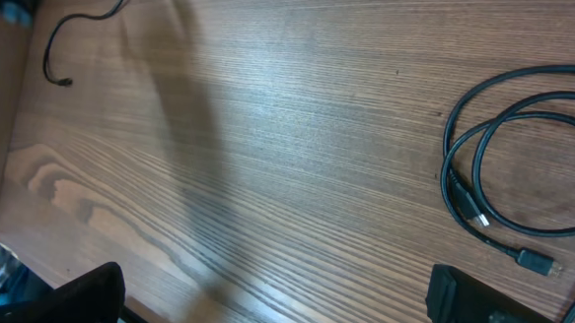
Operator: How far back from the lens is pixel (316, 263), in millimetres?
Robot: 342 mm or so.
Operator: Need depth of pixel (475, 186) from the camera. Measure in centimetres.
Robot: Maybe 27.1 cm.
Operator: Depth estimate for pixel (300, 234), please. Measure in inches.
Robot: I'd estimate 13.8 in.
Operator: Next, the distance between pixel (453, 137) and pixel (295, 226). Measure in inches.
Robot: Approximately 7.2 in.
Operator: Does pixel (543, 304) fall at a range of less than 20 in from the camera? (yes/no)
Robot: Yes.
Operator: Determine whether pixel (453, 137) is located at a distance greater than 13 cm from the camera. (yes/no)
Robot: Yes.
